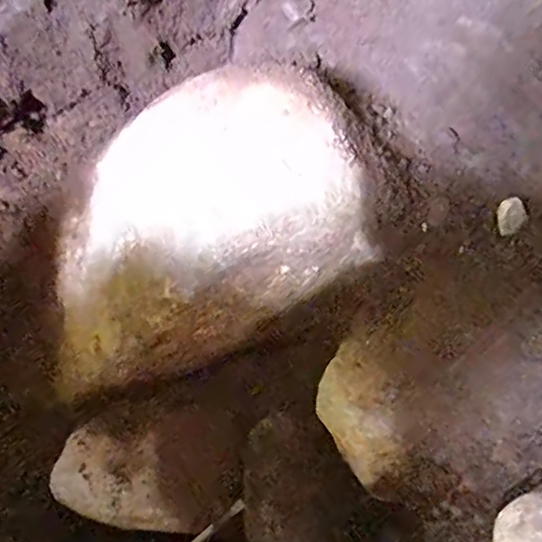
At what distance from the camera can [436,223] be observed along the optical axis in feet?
1.53

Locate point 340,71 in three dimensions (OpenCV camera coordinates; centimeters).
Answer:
(6.6, -19.0, 52.4)

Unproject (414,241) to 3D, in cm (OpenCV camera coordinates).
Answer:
(11.8, -2.4, 46.0)

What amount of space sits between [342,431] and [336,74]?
12.90 inches

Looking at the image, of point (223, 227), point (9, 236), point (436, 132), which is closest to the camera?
point (223, 227)

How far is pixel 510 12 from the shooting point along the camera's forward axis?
16.10 inches

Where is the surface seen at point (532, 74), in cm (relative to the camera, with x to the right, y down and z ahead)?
(19.7, -14.8, 42.5)

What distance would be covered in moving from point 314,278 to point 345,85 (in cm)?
20.3

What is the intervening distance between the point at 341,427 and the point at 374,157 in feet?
0.68

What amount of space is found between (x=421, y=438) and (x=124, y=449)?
0.809ft

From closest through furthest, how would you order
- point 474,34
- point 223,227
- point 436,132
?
point 223,227 < point 474,34 < point 436,132

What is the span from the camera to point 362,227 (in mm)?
424

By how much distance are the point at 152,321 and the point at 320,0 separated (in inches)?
12.51

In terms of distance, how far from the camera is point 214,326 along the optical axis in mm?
467

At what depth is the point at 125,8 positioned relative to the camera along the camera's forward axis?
0.47 m

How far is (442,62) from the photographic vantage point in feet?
1.54

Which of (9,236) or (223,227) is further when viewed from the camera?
(9,236)

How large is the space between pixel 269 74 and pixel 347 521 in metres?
0.37

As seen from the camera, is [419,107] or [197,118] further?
[419,107]

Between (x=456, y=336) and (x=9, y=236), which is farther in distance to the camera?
(x=9, y=236)

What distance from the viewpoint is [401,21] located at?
469 millimetres

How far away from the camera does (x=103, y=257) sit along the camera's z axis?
46.7 cm

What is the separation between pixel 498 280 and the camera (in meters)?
0.43
